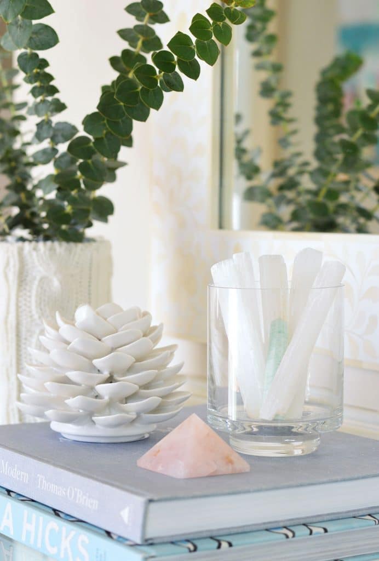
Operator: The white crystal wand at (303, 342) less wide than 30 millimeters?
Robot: yes
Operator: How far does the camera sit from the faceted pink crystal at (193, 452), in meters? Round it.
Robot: The camera is 0.69 meters from the faceted pink crystal at (193, 452).
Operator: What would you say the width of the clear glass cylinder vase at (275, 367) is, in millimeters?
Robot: About 84 millimeters, judging by the image.
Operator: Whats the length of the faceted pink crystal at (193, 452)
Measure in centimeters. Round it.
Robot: Around 6 centimeters, longest side.
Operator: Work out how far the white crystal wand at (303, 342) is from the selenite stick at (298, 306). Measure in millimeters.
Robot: Just about 23 millimeters.
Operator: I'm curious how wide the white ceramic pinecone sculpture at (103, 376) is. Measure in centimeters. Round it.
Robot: Just about 10 centimeters.
